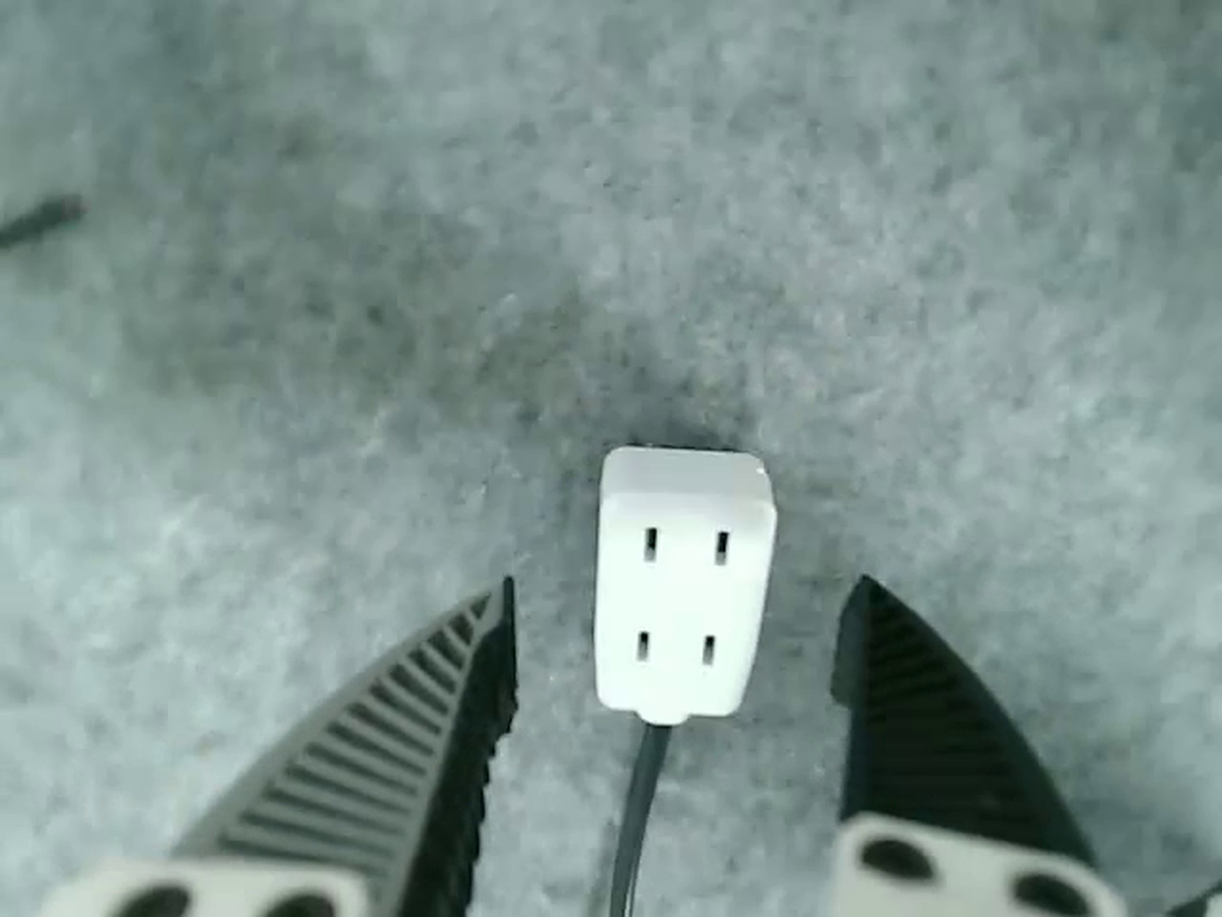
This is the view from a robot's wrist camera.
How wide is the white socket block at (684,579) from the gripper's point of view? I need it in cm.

Looks like 2.9 cm.

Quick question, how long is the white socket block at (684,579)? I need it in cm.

5.3 cm end to end.

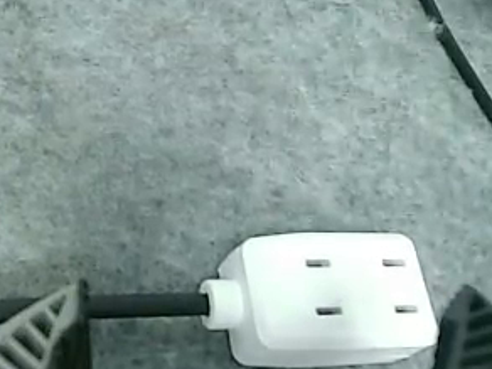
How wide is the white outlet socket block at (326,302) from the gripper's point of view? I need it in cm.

Looks like 3.2 cm.

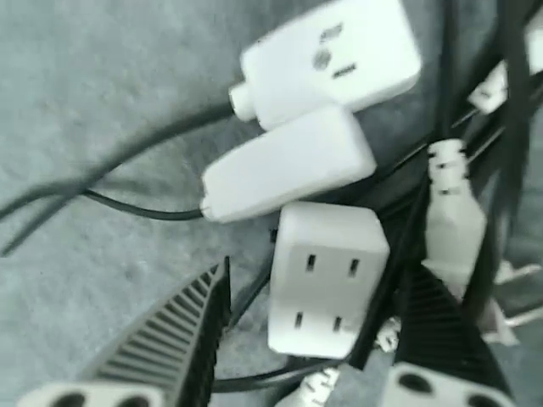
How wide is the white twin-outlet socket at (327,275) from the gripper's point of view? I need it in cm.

Looks like 3.3 cm.

